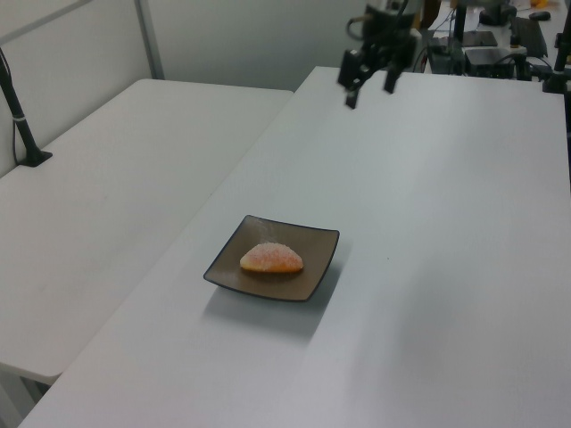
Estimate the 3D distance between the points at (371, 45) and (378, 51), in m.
0.022
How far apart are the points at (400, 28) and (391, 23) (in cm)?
1.7
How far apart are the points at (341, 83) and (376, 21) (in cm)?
10.9
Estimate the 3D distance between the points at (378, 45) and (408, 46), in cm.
9.1
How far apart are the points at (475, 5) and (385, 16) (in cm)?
14.4
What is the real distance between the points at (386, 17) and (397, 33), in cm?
2.9
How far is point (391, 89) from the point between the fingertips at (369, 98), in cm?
4.4
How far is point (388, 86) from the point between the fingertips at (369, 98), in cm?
4.4
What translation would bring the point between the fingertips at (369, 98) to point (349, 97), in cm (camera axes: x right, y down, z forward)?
-4.1, 0.8, -4.4
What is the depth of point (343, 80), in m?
0.868
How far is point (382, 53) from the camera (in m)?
0.860
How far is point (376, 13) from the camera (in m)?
0.823
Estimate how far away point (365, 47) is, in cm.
84.7
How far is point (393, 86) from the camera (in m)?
0.943
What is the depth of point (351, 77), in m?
0.849
